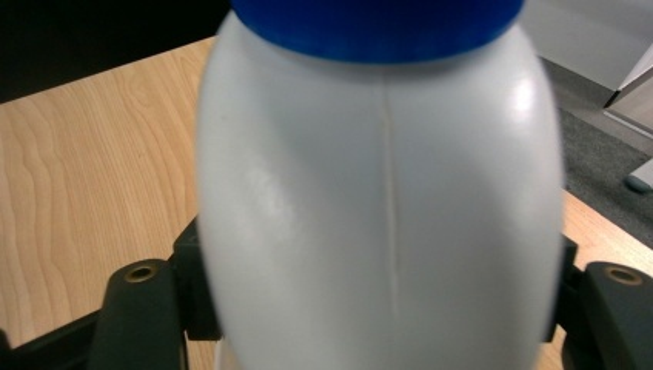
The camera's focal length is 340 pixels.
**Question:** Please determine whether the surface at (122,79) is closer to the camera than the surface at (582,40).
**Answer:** yes

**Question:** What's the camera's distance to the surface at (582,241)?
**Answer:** 24.8 cm

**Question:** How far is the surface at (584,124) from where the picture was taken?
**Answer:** 118.6 cm

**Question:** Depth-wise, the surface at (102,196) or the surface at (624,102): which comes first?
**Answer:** the surface at (102,196)

